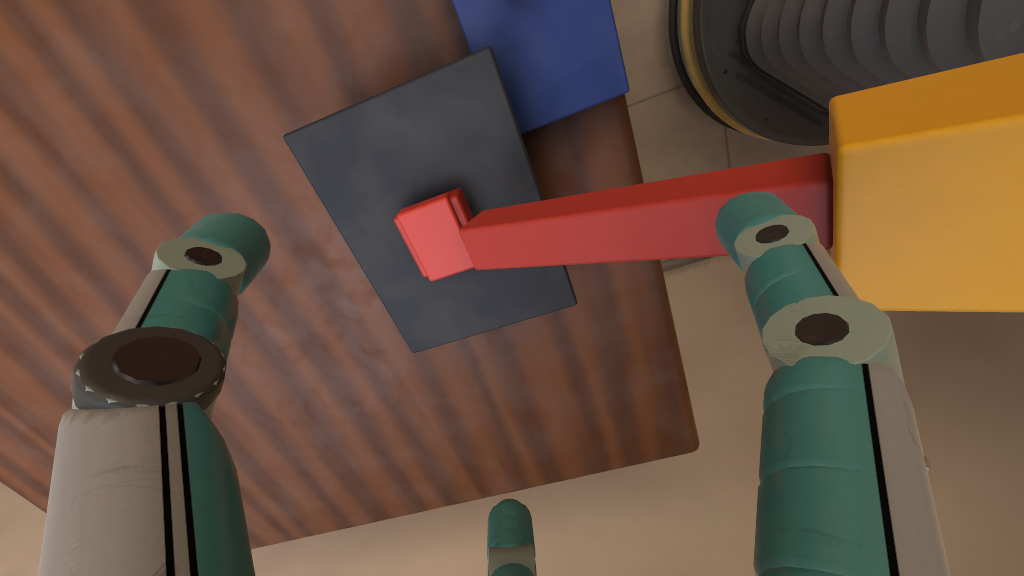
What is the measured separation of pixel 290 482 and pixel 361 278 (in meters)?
0.323

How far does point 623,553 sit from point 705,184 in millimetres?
635

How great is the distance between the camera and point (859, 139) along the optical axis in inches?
4.25

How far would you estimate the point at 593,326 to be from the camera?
0.393 metres

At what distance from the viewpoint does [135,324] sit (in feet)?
0.224

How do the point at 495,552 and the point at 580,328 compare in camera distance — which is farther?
the point at 580,328

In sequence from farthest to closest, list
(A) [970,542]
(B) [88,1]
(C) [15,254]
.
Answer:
(A) [970,542]
(C) [15,254]
(B) [88,1]

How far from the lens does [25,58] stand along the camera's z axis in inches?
11.48

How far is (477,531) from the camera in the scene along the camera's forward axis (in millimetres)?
721

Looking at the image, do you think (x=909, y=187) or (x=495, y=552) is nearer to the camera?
(x=909, y=187)

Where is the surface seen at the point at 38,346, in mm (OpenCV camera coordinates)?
(-483, 60, 416)

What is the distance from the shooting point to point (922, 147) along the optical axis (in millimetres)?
101

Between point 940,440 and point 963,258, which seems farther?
point 940,440

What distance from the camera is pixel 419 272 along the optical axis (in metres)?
0.297

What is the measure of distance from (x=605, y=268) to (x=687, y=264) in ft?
3.109

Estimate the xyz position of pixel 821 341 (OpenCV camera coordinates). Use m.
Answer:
(0.049, 0.009, 0.065)

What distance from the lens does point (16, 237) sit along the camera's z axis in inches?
14.11

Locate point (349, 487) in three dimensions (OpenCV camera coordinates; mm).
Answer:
(-206, 252, 516)

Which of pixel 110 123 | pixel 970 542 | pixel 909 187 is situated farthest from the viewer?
pixel 970 542

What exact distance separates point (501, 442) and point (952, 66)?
0.596 meters

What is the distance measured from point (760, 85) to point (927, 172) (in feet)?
2.682

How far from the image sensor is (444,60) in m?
0.288

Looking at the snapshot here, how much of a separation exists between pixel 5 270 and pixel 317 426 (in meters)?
0.313
